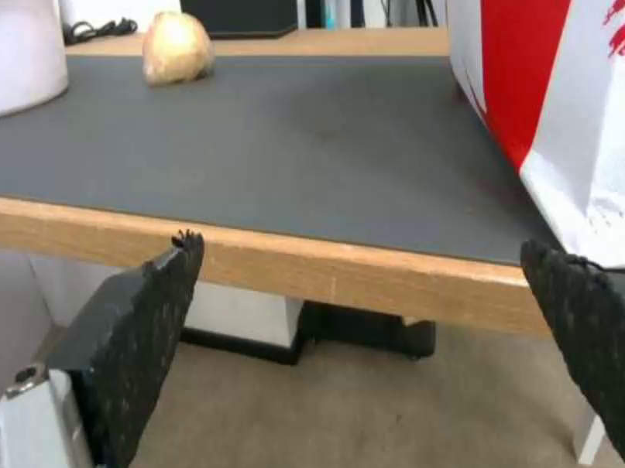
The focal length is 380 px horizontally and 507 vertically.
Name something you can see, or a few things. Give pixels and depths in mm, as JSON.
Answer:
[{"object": "bag", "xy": [576, 85], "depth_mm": 158}, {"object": "ball", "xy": [176, 46], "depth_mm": 459}]

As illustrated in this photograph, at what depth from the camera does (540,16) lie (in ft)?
0.548

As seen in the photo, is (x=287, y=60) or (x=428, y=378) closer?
(x=287, y=60)

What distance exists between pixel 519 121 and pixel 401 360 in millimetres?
1056

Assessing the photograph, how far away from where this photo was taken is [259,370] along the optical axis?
1190 millimetres

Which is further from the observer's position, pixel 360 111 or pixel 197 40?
pixel 197 40

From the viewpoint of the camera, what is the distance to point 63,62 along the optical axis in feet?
1.527

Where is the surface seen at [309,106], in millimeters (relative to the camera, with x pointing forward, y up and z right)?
(385, 97, -3)

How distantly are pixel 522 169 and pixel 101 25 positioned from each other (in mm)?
1076

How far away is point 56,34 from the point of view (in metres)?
0.443

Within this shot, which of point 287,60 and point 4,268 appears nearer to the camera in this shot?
point 287,60

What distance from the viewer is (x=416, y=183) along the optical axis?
10.04 inches

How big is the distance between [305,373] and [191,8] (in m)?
0.806

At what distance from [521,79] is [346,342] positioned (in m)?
1.103

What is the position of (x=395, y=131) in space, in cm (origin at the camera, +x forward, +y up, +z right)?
(32.6, 6.7, 7.2)

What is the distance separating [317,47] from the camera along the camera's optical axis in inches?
24.62

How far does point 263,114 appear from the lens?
37.5 centimetres

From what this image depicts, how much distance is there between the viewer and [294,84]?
454 millimetres
